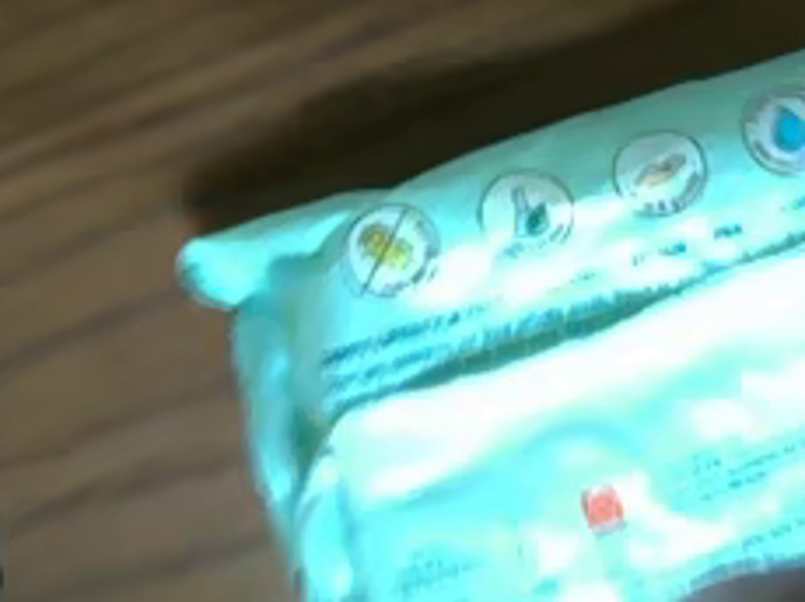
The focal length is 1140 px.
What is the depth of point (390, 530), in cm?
15.0
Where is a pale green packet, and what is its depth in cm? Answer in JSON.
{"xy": [414, 292], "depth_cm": 15.2}
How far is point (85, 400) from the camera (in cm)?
17.4
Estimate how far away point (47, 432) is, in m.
0.174
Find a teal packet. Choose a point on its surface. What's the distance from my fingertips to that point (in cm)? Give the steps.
Where the fingertips would meet: pixel (513, 537), depth ≈ 9.5 cm
Teal packet: pixel (663, 358), depth ≈ 15.2 cm
Forward = object depth − fingertip depth = 15.2 − 9.5 = 5.7 cm
Right of the fingertips ≈ 1.9 cm
Down from the fingertips ≈ -0.4 cm
Total distance = √(forward² + right² + down²) = √(5.7² + 1.9² + (-0.4)²) = 6.0 cm
